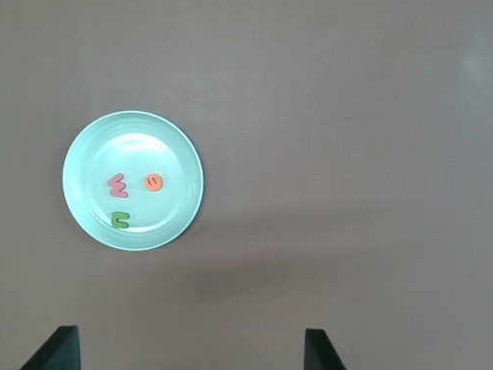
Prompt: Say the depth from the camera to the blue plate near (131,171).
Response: Around 56.1 cm.

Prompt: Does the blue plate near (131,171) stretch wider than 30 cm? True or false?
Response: False.

